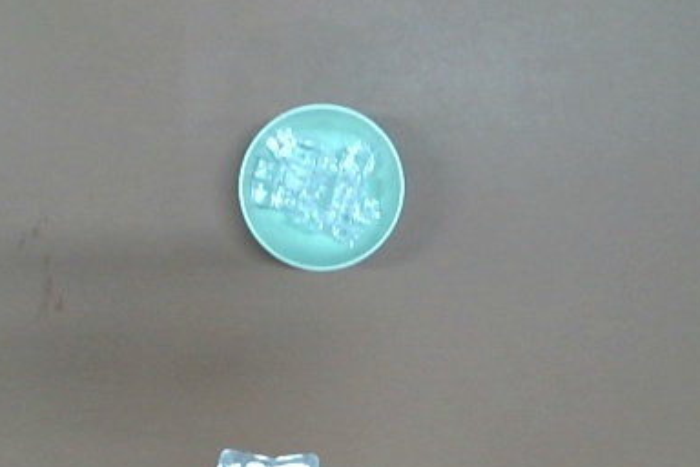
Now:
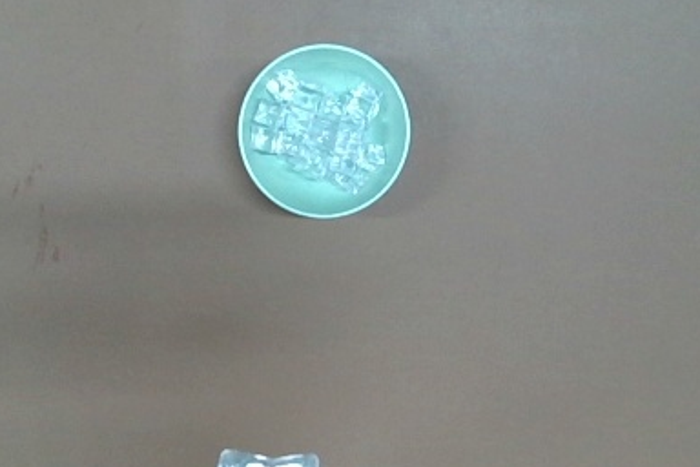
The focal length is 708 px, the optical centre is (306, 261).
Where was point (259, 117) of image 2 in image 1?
[259, 173]
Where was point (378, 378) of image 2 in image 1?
[374, 427]
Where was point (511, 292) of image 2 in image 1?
[504, 342]
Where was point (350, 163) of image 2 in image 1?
[347, 217]
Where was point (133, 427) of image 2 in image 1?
out of view
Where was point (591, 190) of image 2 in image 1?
[580, 243]
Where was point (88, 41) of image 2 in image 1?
[95, 99]
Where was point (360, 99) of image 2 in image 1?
[355, 156]
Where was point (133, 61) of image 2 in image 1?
[139, 119]
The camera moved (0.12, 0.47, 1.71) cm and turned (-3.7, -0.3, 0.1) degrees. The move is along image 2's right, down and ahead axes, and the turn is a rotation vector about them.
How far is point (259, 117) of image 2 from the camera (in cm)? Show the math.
Match in image 1: (259, 173)
Lens distortion: small
With the camera's turn undone = (259, 173) rotated by (3.7, 0.3, -0.1) degrees = (262, 126)
Shift in y = 126 - 117 = 9 px, too small to triangulate
Depth by eye ≈ 56.8 cm
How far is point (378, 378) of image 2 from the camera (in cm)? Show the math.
Match in image 1: (374, 427)
Lens distortion: small
With the camera's turn undone = (374, 427) rotated by (3.7, 0.3, -0.1) degrees = (377, 379)
Shift in x = 377 - 378 = -1 px, too small to triangulate
Depth by eye ≈ 65.6 cm
